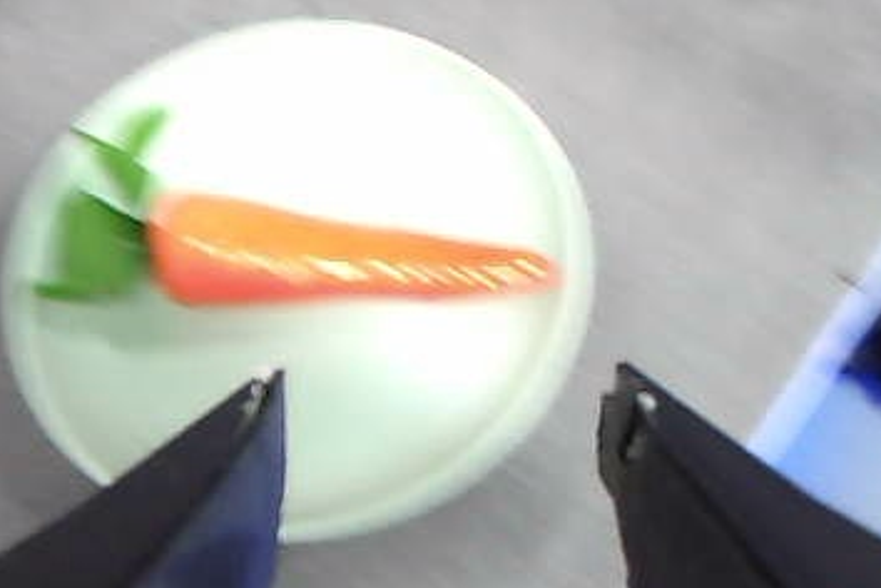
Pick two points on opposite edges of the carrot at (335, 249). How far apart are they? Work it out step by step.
Real span ~ 13.7 cm
Edges: (150, 249), (526, 249)
Apparent span = 526 - 150 = 376 px
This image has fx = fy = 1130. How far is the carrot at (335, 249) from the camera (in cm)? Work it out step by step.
Depth = focal length * real span / apparent span = 1130 * 13.7 / 376 = 41.2 cm
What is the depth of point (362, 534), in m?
0.380
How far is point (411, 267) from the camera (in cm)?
41.1
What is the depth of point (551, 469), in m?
0.389
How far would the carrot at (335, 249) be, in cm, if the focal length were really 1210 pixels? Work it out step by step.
Depth = focal length * real span / apparent span = 1210 * 13.7 / 376 = 44.1 cm
